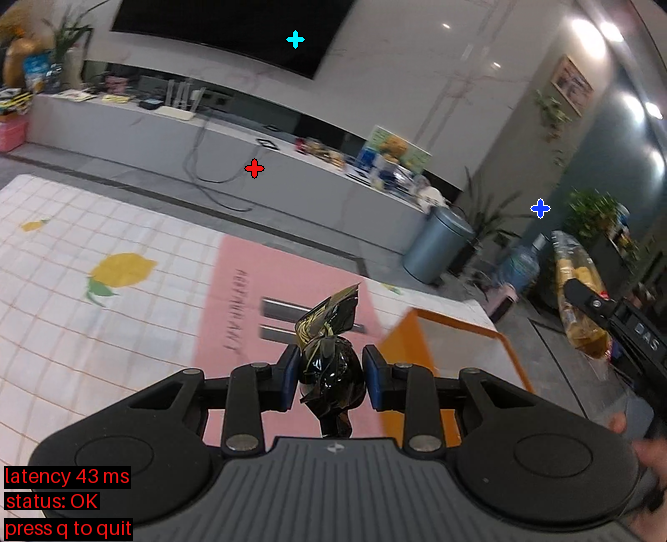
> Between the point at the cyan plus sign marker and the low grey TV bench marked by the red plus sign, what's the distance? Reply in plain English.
Just about 69.2 centimeters.
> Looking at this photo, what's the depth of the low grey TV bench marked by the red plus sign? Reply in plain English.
140.2 centimeters.
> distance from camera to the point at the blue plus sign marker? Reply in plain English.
I'd estimate 200.1 centimeters.
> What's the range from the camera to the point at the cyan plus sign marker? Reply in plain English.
Somewhere near 114.7 centimeters.
